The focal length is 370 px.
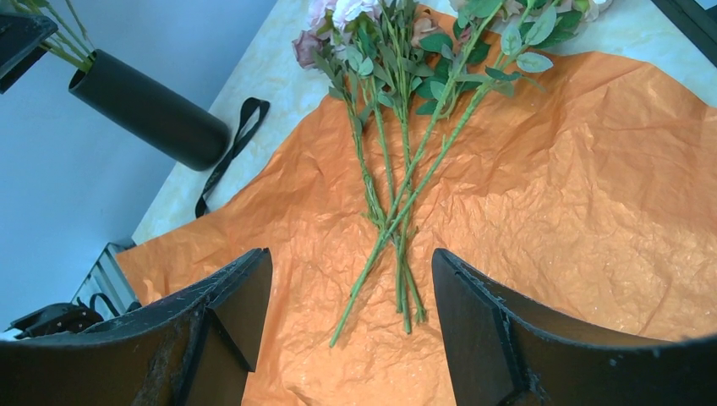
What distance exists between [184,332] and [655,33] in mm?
423

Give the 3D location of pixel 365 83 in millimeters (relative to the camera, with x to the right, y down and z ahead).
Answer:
(9, -153, 457)

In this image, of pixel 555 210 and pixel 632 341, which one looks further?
pixel 555 210

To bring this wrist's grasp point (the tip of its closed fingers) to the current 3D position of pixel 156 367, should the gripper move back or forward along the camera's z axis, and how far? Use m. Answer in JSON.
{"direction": "back", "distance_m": 0.084}

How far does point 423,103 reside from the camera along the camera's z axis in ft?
1.356

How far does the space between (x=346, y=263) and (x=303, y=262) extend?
6.0cm

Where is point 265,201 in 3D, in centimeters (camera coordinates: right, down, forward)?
(-13.0, -0.5, 50.8)

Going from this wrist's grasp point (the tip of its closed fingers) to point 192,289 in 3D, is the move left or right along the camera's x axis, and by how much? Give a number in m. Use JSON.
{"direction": "left", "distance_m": 0.041}

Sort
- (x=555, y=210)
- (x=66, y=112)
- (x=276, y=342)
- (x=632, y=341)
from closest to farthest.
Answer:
(x=632, y=341) → (x=555, y=210) → (x=276, y=342) → (x=66, y=112)

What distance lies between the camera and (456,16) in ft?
1.486

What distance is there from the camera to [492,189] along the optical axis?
0.328 meters

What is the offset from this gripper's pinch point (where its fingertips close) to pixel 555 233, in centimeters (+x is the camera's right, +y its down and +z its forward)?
(16.0, 0.2, 14.0)

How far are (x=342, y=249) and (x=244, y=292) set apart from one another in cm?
29.7

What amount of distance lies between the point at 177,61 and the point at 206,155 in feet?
0.744

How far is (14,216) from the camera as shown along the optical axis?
607mm

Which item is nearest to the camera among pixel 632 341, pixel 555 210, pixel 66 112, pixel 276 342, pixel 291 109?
pixel 632 341

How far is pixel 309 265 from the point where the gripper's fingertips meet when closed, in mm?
283

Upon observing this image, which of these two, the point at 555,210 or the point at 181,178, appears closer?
the point at 555,210

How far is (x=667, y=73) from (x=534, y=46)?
107 mm

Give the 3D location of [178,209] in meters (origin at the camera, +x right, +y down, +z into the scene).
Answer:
(-0.314, 0.007, 0.636)

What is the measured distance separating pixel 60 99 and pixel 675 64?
0.813 meters

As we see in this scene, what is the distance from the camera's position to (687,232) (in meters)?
0.246

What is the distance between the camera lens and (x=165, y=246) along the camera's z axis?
19.51 inches

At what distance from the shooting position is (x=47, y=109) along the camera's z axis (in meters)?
0.588

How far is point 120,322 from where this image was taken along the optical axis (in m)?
0.076

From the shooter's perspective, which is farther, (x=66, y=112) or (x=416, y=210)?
(x=66, y=112)

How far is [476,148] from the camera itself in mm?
362
